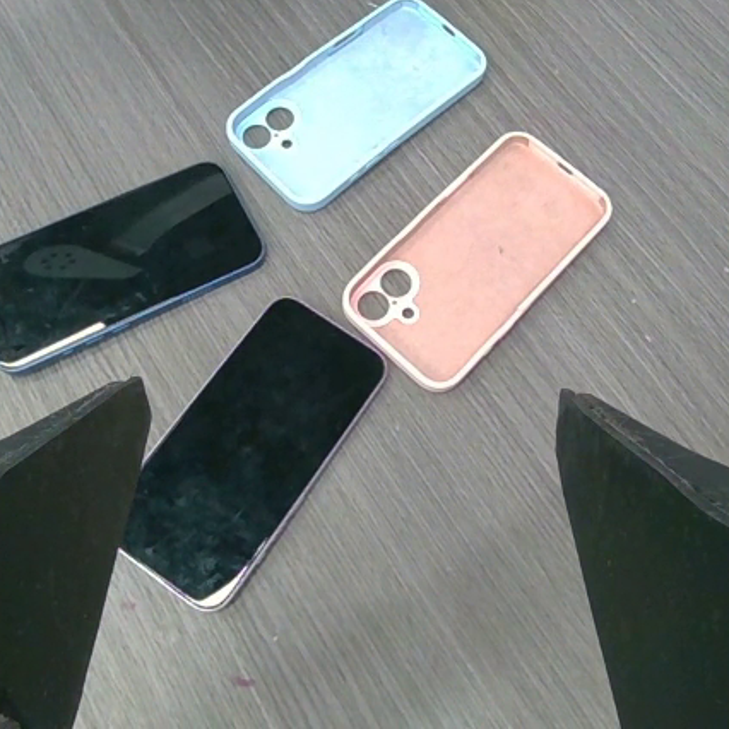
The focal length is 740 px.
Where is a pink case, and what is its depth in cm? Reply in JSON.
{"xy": [495, 237], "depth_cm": 40.3}
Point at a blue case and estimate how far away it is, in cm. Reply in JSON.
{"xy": [385, 77], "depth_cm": 44.0}
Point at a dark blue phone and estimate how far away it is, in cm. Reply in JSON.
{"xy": [158, 245], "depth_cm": 39.2}
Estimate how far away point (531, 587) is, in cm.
34.1
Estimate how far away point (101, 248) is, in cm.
39.0
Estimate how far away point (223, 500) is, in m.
0.343
